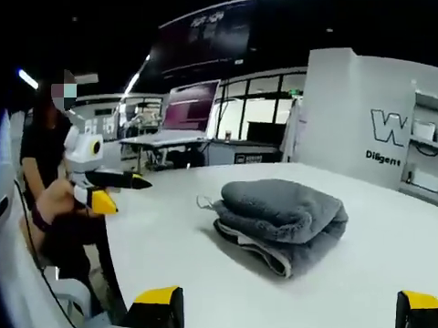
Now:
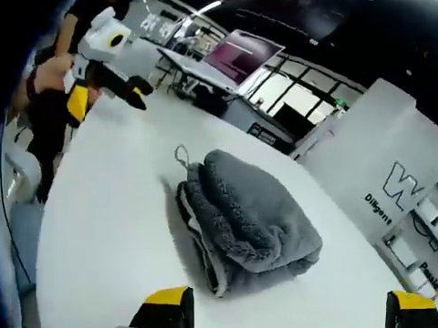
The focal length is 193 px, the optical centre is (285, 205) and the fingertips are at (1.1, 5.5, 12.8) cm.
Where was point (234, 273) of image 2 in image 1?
[291, 253]
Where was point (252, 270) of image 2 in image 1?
[300, 241]
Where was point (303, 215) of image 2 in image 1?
[316, 191]
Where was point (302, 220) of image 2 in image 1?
[318, 195]
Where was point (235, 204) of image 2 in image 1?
[263, 206]
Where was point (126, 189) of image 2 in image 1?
[177, 246]
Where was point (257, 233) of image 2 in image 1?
[289, 214]
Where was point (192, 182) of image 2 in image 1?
[223, 214]
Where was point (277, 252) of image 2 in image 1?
[309, 218]
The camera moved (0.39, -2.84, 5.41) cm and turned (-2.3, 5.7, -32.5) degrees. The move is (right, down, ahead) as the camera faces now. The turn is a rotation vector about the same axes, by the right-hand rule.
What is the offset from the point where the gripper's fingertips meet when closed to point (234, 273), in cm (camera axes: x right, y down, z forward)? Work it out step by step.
Same point in image 1: (291, 253)
Lens distortion: too large to triangulate
Estimated depth ≈ 17.1 cm
Right of the camera ≈ -4.8 cm
Down from the camera ≈ 6.6 cm
Offset = (right, down, depth) - fingertips = (-4.8, 6.6, 17.1) - (1.1, 5.5, 12.8) = (-5.9, 1.1, 4.3) cm
Between the fingers? no
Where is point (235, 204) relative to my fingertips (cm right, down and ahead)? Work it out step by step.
Same point in image 1: (263, 206)
Lens distortion: small
With the camera's turn undone = (263, 206) rotated by (2.3, -5.7, 32.5) degrees = (249, 181)
Disparity in y = 181 - 204 = -23 px
Pixels from centre = 181 - 205 = -24 px
Depth = (focal length · move down - pixels from centre · move ahead) / disparity = (193 · (-2.84) - (-24) · 5.41) / (-23) = (-548.12 - (-129.84)) / (-23) = -418.28 / (-23) = 18.2 cm
Right of the camera = (x - centre x) · depth / focal length = (235 - 285) · 18.2 / 193 = -4.7 cm
Down from the camera = (y - centre y) · depth / focal length = (204 - 205) · 18.2 / 193 = -0.1 cm
Offset = (right, down, depth) - fingertips = (-4.7, -0.1, 18.2) - (1.1, 5.5, 12.8) = (-5.8, -5.6, 5.4) cm
Between the fingers? no
